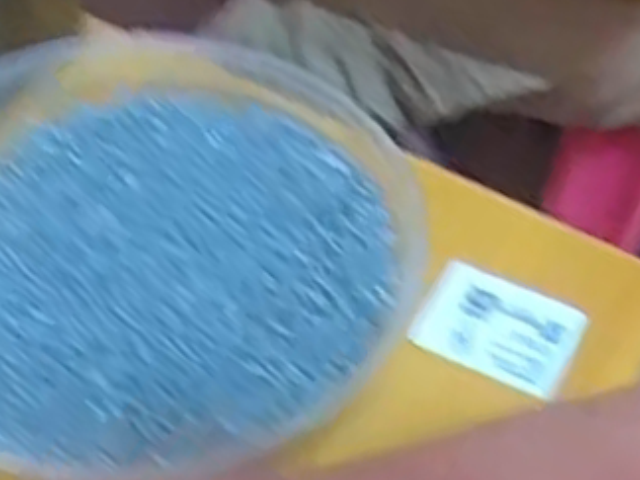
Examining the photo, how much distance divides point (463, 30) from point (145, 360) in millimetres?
439

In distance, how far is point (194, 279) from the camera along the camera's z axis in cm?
45.5

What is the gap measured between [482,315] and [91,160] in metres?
0.179

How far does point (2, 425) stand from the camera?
42.0 centimetres

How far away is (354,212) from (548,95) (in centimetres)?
37.6

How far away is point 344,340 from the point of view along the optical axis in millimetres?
451

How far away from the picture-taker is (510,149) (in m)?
0.976

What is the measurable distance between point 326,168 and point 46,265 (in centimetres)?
12.5

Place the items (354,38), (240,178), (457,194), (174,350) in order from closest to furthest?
(174,350) → (240,178) → (457,194) → (354,38)

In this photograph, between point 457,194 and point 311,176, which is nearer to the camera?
point 311,176

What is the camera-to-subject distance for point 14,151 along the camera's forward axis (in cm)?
52.0

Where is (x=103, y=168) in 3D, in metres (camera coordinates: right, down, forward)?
(-0.092, -0.030, 0.492)

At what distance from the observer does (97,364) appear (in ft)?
1.421

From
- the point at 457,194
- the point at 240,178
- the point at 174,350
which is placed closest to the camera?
the point at 174,350

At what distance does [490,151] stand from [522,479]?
64.8 cm

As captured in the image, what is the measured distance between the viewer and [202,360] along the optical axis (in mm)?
437

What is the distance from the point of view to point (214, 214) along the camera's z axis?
47.2 centimetres

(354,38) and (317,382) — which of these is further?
(354,38)

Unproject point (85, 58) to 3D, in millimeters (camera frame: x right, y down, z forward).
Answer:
(-113, -87, 561)

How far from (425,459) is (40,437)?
150 mm

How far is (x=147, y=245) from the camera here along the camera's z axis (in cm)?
46.2

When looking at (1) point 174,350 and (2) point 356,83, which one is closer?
(1) point 174,350

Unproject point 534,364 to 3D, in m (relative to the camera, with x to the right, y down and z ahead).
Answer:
(0.087, 0.050, 0.475)
